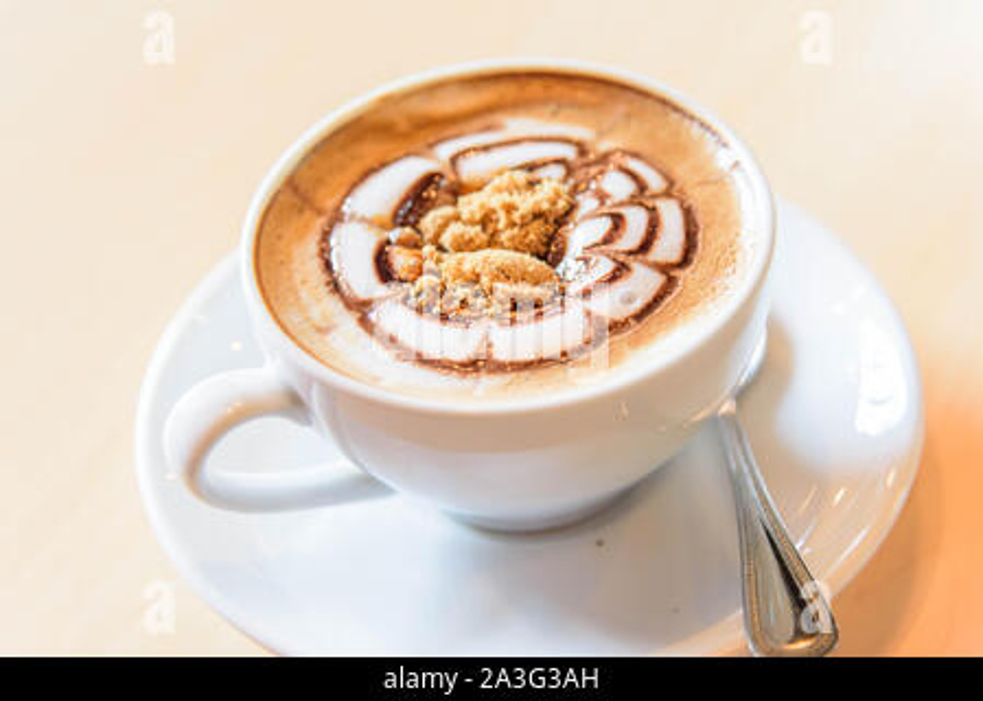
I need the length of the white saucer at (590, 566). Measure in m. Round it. It measures roughly 0.15 m.
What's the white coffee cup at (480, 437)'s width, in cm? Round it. I'd put it at 9 cm.
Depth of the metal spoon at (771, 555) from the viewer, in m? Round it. Its depth is about 0.31 m.
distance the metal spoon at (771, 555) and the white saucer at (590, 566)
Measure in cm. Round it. Somewhere around 4 cm.
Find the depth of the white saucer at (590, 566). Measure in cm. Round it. 33 cm or so.
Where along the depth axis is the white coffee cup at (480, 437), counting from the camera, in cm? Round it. Looks like 30 cm.
